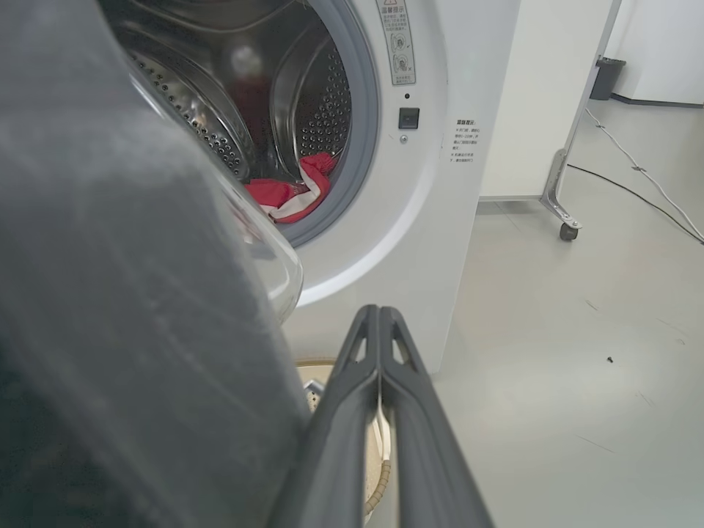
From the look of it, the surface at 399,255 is 17.9 in from the camera.
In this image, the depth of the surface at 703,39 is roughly 84.5 in.
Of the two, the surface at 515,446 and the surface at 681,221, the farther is the surface at 681,221.
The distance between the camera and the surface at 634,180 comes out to 54.1 in.
